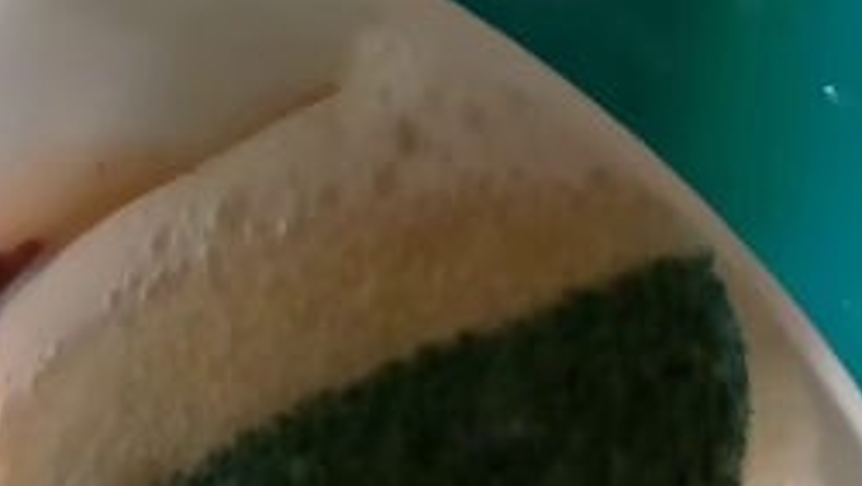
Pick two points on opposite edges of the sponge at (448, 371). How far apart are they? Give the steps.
True size ≈ 5.7 cm
Edge pixels: (13, 297), (747, 422)
Size in the image = sqrt((747 - 13)^2 + (422 - 297)^2) = 745 px
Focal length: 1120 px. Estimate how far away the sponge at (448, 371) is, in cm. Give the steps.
Depth = focal length * true size / size in the image = 1120 * 5.7 / 745 = 8.6 cm
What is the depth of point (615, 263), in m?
0.081
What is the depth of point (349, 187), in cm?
8.1
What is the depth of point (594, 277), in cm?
8.1
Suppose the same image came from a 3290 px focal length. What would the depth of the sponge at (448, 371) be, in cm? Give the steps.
Depth = focal length * true size / size in the image = 3290 * 5.7 / 745 = 25.2 cm
